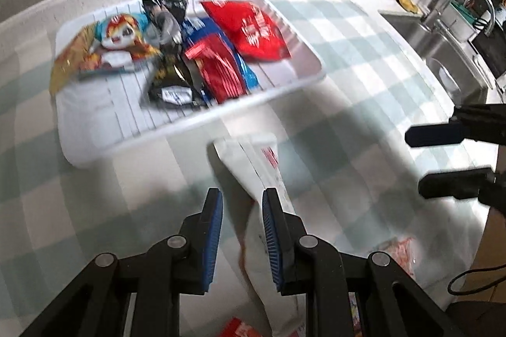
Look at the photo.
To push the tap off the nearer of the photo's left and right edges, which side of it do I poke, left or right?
Left

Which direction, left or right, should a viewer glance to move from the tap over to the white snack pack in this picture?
Left

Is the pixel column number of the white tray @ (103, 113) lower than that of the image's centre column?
Yes

